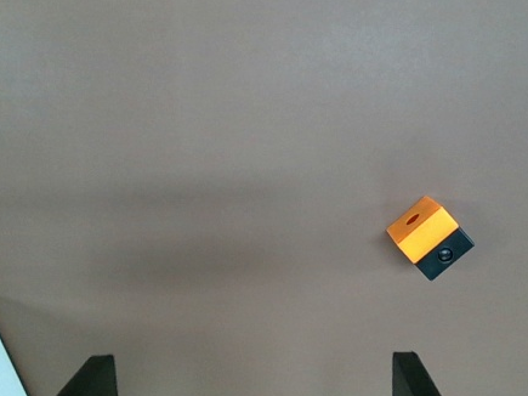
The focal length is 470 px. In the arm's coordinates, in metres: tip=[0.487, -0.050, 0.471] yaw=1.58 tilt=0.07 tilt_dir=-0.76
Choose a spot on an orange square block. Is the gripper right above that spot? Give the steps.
Orange square block: pixel (429, 237)
Where the gripper would land: (290, 175)
Gap right in the image ≈ 0.167 m
Gap up in the image ≈ -0.067 m
Image right, in the arm's axes = (cos(yaw), sin(yaw)) = (cos(1.58), sin(1.58)) = (-0.009, 1.000)
Image up, in the arm's axes = (-sin(yaw), cos(yaw)) = (-1.000, -0.009)
Move = gap right × image right + gap up × image up = 0.167 × (-0.009, 1.000) + (-0.067) × (-1.000, -0.009) = (0.065, 0.168) m
Target = tip + move = (0.487, -0.050) + (0.065, 0.168) = (0.552, 0.118) m
Distance to move = √(0.065² + 0.168²) = 0.180 m
Lined up (within 0.02 m)? 0.180 ≥ 0.02, so no
